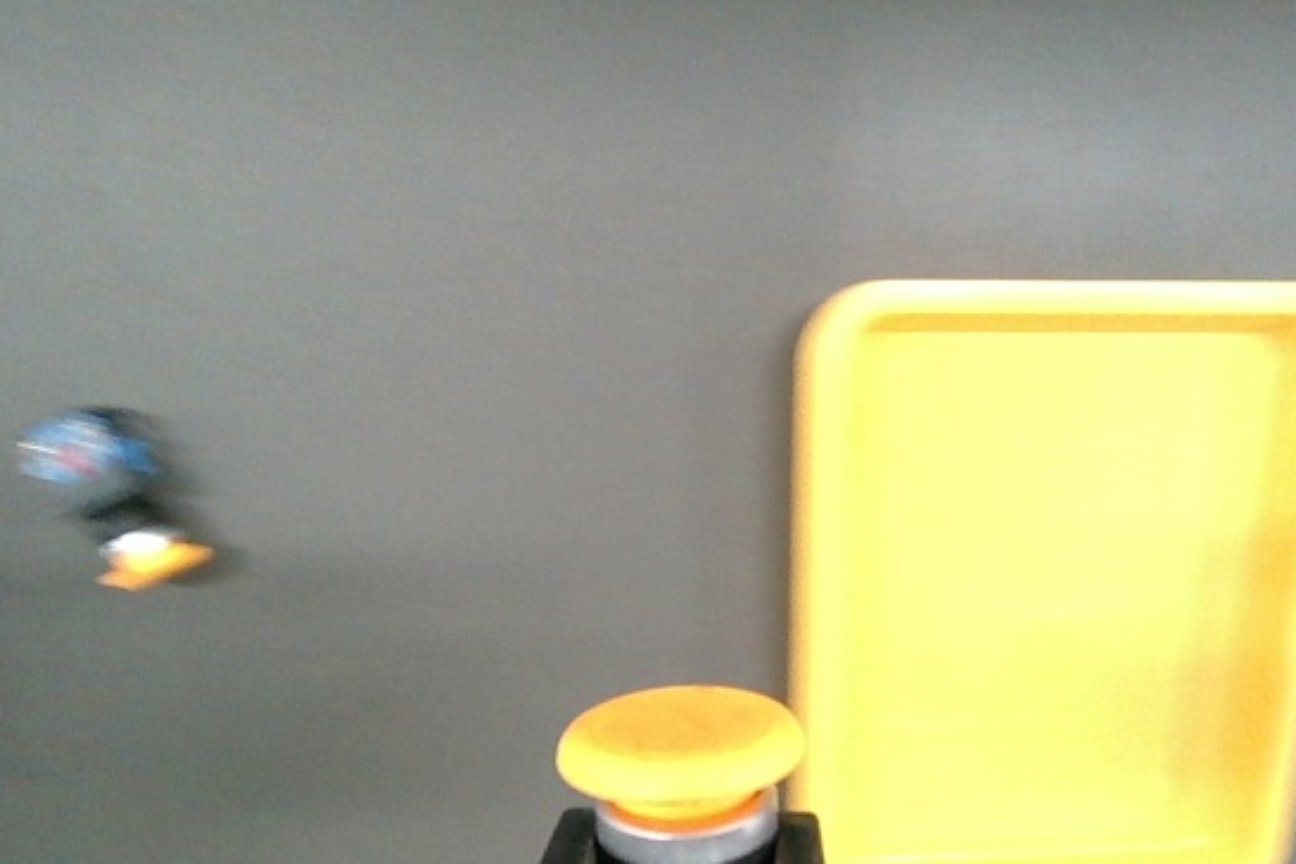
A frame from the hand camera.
If told to leave out the wider object, which of the yellow tray at (1074, 490) or the yellow-orange cap at (680, 753) would you keep? The yellow-orange cap
Which word should go in the gap of 'in real life, the yellow-orange cap at (680, 753) is ___ than the yellow tray at (1074, 490)', smaller or bigger? Smaller
